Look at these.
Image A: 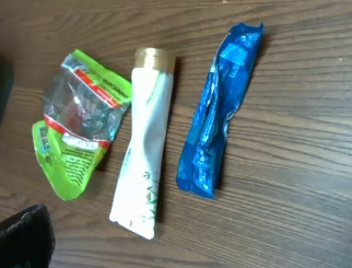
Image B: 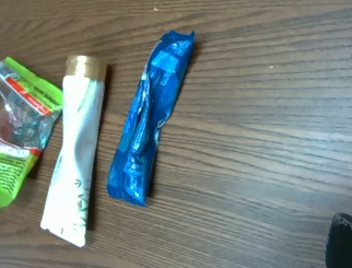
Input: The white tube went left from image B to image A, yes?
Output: no
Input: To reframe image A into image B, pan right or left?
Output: right
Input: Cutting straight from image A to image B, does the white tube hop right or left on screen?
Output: left
